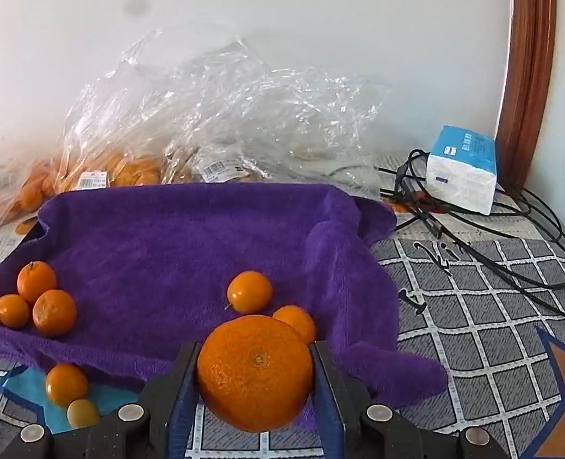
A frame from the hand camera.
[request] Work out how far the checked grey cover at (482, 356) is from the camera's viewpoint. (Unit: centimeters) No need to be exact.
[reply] It's about 21 centimeters away.
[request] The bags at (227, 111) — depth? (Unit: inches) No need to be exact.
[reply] 16 inches.
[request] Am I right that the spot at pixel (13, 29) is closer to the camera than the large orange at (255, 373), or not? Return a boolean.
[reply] False
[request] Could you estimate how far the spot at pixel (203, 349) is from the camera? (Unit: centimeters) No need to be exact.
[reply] It's roughly 10 centimeters from the lens.
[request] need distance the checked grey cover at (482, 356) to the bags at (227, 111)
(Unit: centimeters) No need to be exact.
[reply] Estimated: 37 centimeters.
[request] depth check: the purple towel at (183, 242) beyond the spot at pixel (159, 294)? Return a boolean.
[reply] True
